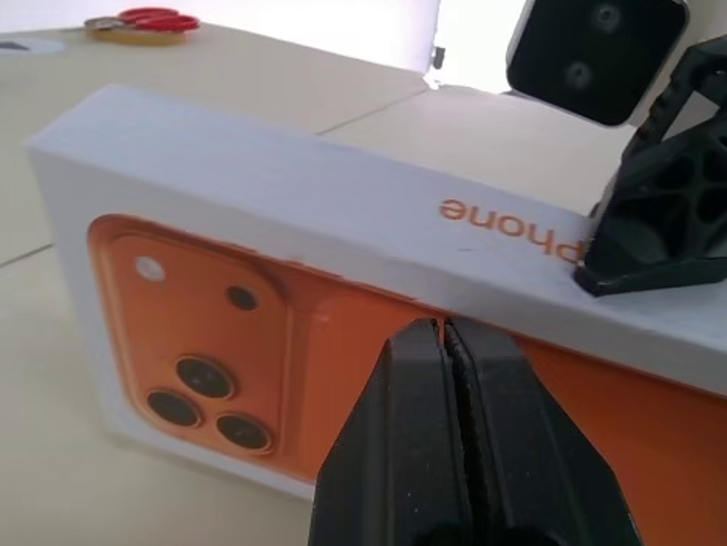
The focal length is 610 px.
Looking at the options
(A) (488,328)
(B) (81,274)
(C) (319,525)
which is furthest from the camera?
(B) (81,274)

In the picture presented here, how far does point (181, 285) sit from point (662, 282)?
0.296ft

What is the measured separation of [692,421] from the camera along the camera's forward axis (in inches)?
4.13

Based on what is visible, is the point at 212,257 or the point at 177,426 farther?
the point at 177,426

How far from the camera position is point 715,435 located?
0.105m

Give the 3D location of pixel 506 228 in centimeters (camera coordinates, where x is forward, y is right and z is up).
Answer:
(11.1, 2.6, 0.8)

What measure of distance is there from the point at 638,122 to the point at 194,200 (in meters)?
0.140

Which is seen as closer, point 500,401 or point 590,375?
point 500,401

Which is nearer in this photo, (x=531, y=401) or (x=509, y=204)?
(x=531, y=401)

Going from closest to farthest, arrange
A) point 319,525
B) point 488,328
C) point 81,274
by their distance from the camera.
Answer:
point 319,525, point 488,328, point 81,274

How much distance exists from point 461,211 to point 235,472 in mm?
102

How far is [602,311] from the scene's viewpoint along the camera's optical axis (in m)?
0.098

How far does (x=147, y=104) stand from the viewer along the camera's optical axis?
12.7cm

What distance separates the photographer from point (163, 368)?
0.144 metres

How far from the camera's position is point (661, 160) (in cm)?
11.3

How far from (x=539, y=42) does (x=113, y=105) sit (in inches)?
4.55

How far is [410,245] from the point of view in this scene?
10.5 centimetres

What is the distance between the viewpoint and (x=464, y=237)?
0.354 ft

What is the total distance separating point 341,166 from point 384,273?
1.01 inches

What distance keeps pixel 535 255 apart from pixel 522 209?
13 millimetres

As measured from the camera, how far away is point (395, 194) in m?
0.115

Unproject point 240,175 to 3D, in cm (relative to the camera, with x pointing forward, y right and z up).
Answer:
(11.4, -2.3, 1.8)

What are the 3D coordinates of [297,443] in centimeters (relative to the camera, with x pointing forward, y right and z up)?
(14.6, -1.6, -4.1)
